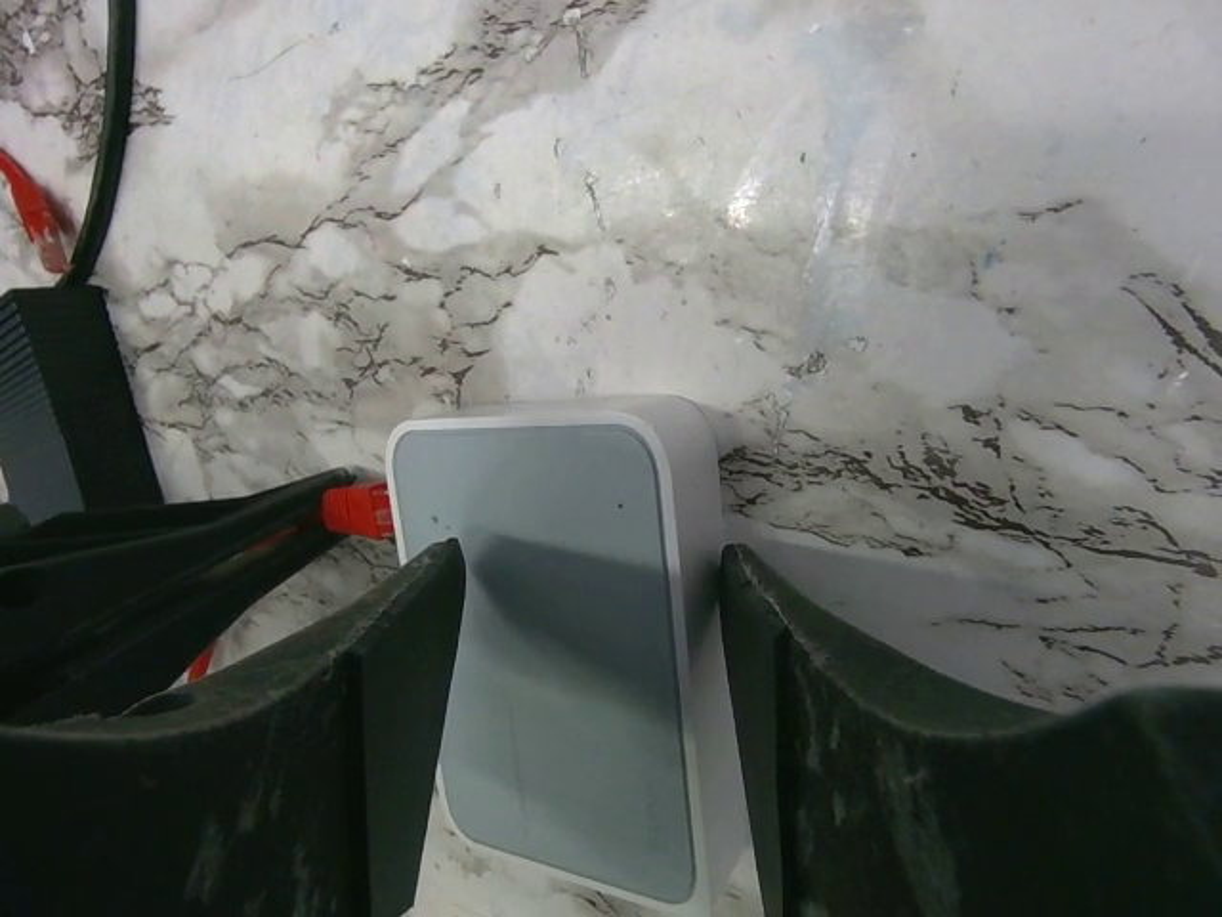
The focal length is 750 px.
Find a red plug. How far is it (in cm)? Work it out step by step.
Location: (354, 511)
Edge pixels: (358, 486), (358, 535)
Size in pixels = 535 - 486 = 49 px
Physical size ≈ 1.3 cm
Depth = focal length · physical size / size in pixels = 750 · 1.3 / 49 = 19.9 cm
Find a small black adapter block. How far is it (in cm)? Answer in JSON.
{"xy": [73, 449], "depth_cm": 25.6}
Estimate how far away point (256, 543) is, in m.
0.184
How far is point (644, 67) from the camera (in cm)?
14.1
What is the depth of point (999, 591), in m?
0.126
